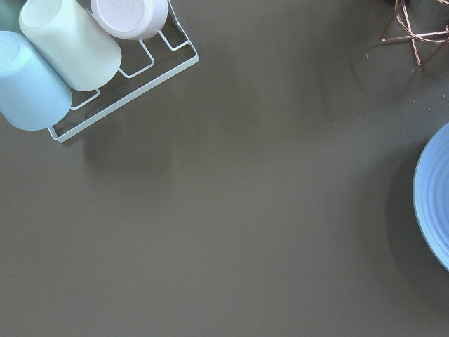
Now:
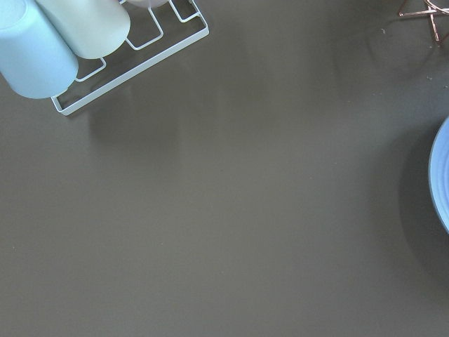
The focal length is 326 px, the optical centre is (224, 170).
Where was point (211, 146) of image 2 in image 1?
[202, 170]
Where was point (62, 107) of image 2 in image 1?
[57, 135]
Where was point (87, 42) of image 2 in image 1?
[80, 76]
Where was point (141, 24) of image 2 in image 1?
[133, 53]
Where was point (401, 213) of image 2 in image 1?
[388, 233]
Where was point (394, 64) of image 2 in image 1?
[378, 88]
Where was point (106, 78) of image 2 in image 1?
[100, 106]
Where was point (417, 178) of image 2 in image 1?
[403, 199]
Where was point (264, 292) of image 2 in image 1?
[256, 314]
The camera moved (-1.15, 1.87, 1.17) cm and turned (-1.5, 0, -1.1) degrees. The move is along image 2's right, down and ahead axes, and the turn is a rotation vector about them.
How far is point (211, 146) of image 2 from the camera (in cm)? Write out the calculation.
Same point in image 1: (202, 170)
Lens distortion: small
Without the rotation = (202, 170) rotated by (1.5, 0, 1.1) degrees = (202, 161)
Shift in y = 161 − 146 = 15 px
Pixels from centre = 161 − 170 = -9 px
Depth = (focal length × move down − pixels from centre × move ahead) ÷ shift = (326 × 1.87 − (-9) × 1.17) ÷ 15 = (609.62 − (-10.53)) ÷ 15 = 620.15 ÷ 15 = 41.3 cm
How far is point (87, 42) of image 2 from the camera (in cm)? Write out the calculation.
Same point in image 1: (80, 76)
Lens distortion: small
Without the rotation = (80, 76) rotated by (1.5, 0, 1.1) degrees = (81, 64)
Shift in y = 64 − 42 = 22 px
Pixels from centre = 64 − 170 = -106 px
Depth = (focal length × move down − pixels from centre × move ahead) ÷ shift = (326 × 1.87 − (-106) × 1.17) ÷ 22 = (609.62 − (-124.02)) ÷ 22 = 733.64 ÷ 22 = 33.3 cm
